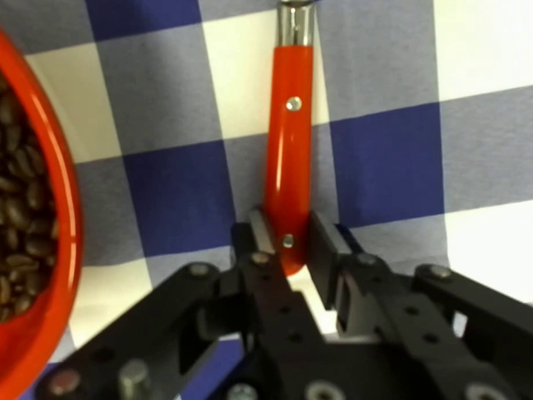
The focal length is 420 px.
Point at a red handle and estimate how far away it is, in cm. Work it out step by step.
Pixel: (290, 147)
Endpoints: (267, 159), (310, 161)
Span in pixels = sqrt((310 - 267)**2 + (161 - 159)**2) = 43 px
Actual span ~ 1.6 cm
Depth = focal length * actual span / span in pixels = 420 * 1.6 / 43 = 15.6 cm
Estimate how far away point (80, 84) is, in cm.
16.1
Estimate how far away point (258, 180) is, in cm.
16.7
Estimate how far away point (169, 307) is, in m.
0.104
